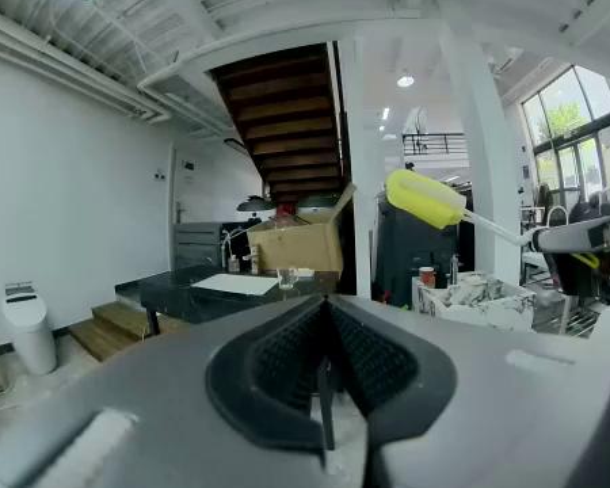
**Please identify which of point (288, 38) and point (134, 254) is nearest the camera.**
point (288, 38)

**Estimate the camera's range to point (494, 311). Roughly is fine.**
0.6 m

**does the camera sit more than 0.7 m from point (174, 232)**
yes

